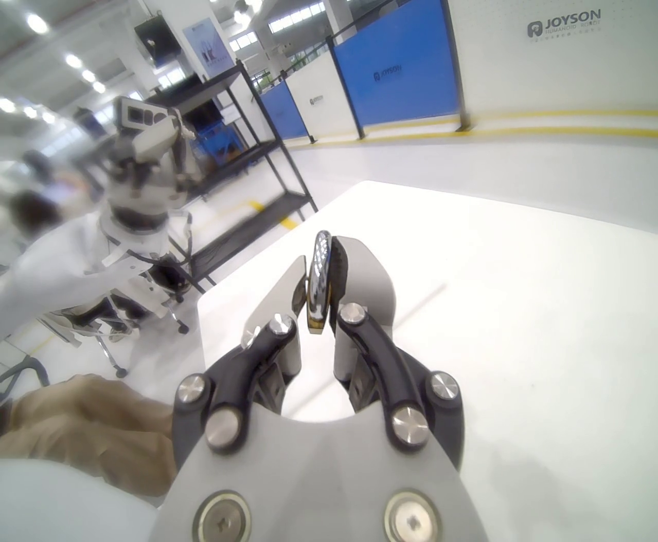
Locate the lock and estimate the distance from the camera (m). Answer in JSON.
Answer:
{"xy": [317, 288], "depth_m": 0.111}

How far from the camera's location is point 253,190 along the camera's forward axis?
10.522 feet

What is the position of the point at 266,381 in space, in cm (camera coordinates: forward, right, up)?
(8.3, -2.1, -3.7)

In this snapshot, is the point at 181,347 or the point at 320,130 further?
the point at 320,130

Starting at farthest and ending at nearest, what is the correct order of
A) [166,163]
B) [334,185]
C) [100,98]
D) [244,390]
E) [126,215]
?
1. [100,98]
2. [334,185]
3. [126,215]
4. [166,163]
5. [244,390]

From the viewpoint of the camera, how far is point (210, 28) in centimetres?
189.9

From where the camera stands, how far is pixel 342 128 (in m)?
3.299

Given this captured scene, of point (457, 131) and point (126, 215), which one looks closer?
point (126, 215)

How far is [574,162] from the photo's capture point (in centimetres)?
121.4

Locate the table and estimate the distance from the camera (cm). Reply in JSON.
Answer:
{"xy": [515, 307], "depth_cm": 29.6}

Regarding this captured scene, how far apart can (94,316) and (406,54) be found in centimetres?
299.5

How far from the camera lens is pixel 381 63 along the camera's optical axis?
2155 millimetres

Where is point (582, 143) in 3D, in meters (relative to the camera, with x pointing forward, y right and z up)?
(1.266, 1.442, 0.723)

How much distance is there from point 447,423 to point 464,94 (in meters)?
2.511

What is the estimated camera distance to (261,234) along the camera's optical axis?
1301 mm

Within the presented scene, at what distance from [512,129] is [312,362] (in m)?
2.185

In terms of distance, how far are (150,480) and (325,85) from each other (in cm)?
379.7

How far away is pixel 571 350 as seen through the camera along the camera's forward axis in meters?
0.240

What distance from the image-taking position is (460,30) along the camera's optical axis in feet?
4.965
